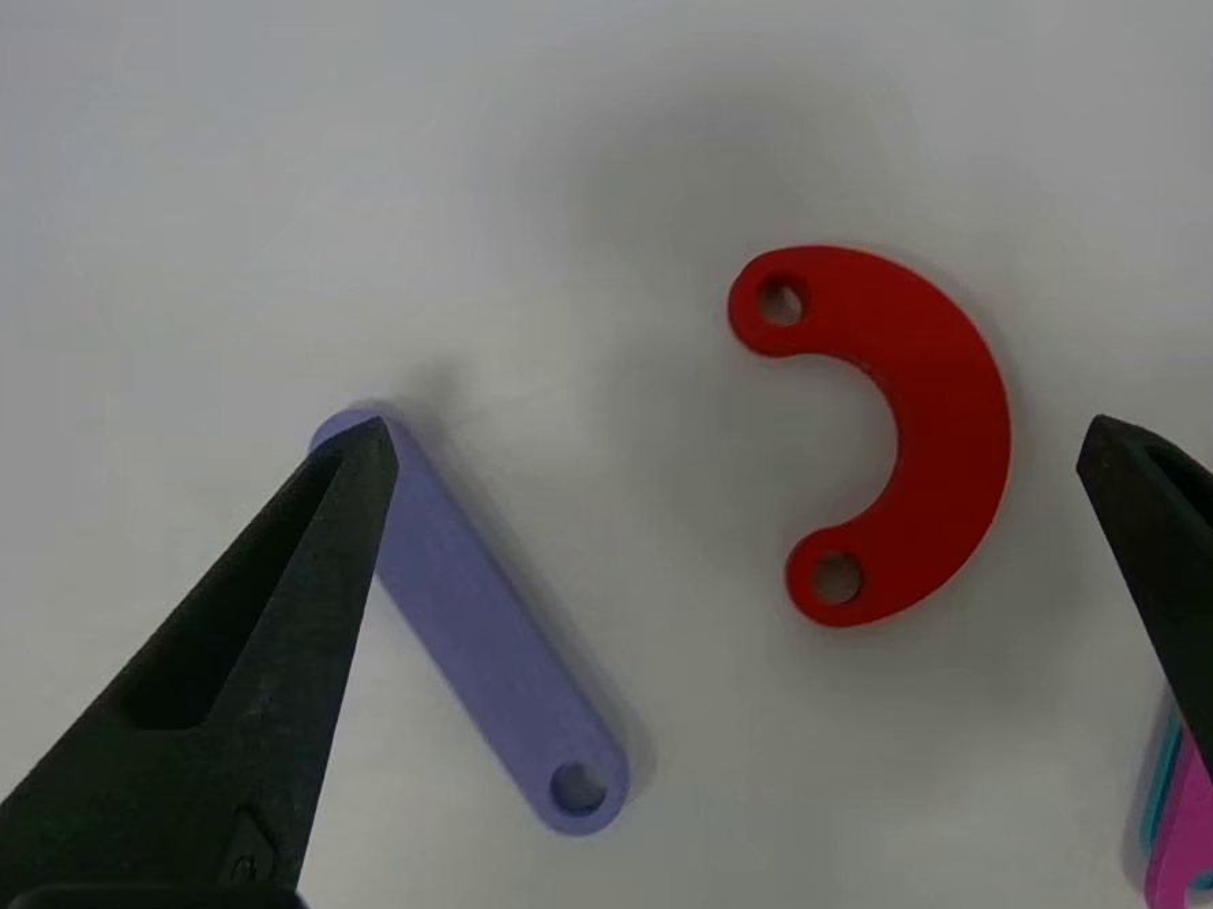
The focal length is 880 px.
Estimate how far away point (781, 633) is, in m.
0.161
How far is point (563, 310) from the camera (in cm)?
16.6
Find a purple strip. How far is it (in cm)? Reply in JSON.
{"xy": [484, 639], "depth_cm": 15.6}
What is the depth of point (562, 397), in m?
0.165
